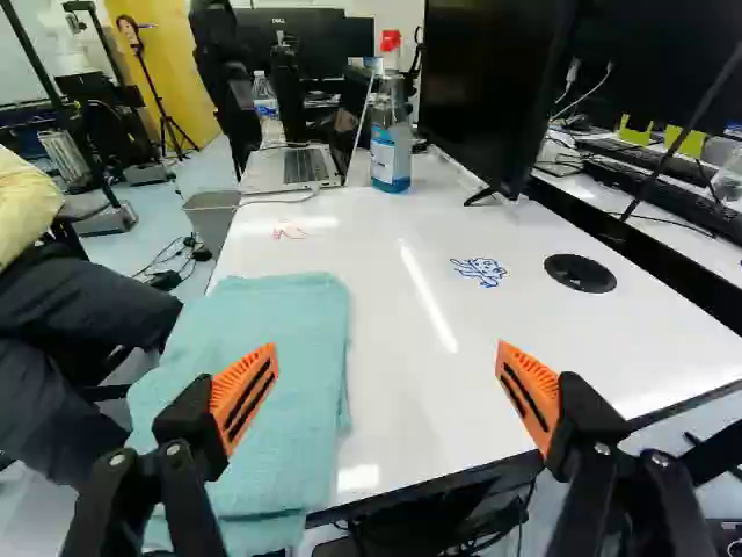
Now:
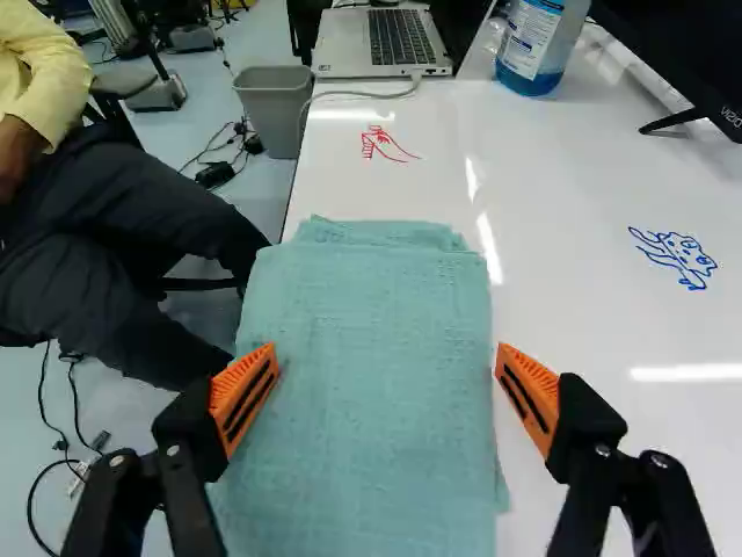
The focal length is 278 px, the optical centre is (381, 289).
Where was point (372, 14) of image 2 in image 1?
[288, 152]
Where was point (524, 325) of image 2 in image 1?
[376, 322]
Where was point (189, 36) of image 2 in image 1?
[142, 172]
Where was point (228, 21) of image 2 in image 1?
[181, 159]
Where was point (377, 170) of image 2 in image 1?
[283, 246]
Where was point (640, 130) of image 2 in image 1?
[464, 204]
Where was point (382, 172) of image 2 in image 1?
[286, 247]
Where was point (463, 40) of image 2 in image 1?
[345, 164]
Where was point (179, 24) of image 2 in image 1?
[133, 163]
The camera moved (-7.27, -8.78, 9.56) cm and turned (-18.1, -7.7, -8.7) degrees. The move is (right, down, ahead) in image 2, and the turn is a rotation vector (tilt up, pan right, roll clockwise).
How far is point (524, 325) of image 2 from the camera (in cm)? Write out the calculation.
In image 1: (376, 322)
Lens distortion: small
Corrected for the turn = (376, 322) rotated by (18.1, 7.7, 8.7) degrees = (416, 235)
Parallax in x = 416 - 524 = -108 px
Pixels from centre = 416 - 381 = 35 px
Depth = (focal length * move right - pixels from centre * move ahead) / parallax = (278 * (-7.27) - 35 * 9.56) / (-108) = (-2021.06 - 334.6) / (-108) = -2355.66 / (-108) = 21.8 cm
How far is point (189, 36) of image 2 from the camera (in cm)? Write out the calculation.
In image 1: (142, 172)
Lens distortion: too large to triangulate
Depth ≈ 238.5 cm
